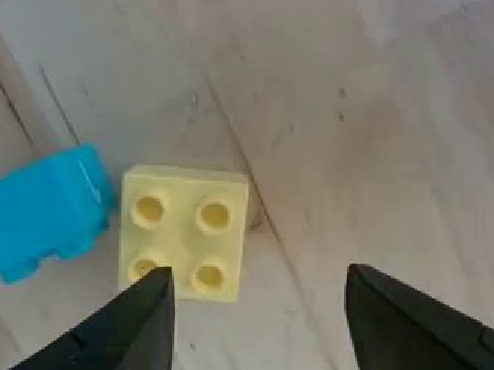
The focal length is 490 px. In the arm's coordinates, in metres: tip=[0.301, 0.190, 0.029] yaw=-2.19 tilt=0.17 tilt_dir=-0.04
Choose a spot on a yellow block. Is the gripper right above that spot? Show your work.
Yellow block: at (183, 231)
Spot straight below the gripper: (272, 247)
Offset right in the image ~ -0.021 m
Offset up in the image ~ 0.009 m
Image right, in the arm's axes = (cos(yaw), sin(yaw)) = (cos(-2.19), sin(-2.19)) = (-0.580, -0.814)
Image up, in the arm's axes = (-sin(yaw), cos(yaw)) = (0.814, -0.580)
Move = offset right * image right + offset up * image up = -0.021 * (-0.580, -0.814) + 0.009 * (0.814, -0.580) = (0.020, 0.012) m
New position = tip + move = (0.301, 0.190) + (0.020, 0.012) = (0.321, 0.202) m
Length of the move = sqrt(0.020**2 + 0.012**2) = 0.023 m
Lined up (within 0.02 m)? 0.023 >= 0.02, so no
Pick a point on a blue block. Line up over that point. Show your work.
Blue block: at (26, 213)
Spot straight below the gripper: (272, 247)
Offset right in the image ~ -0.056 m
Offset up in the image ~ 0.017 m
Image right, in the arm's axes = (cos(yaw), sin(yaw)) = (cos(-2.19), sin(-2.19)) = (-0.580, -0.814)
Image up, in the arm's axes = (-sin(yaw), cos(yaw)) = (0.814, -0.580)
Move = offset right * image right + offset up * image up = -0.056 * (-0.580, -0.814) + 0.017 * (0.814, -0.580) = (0.046, 0.036) m
New position = tip + move = (0.301, 0.190) + (0.046, 0.036) = (0.347, 0.226) m
Length of the move = sqrt(0.046**2 + 0.036**2) = 0.058 m
Lined up already (within 0.02 m)? 0.058 >= 0.02, so no
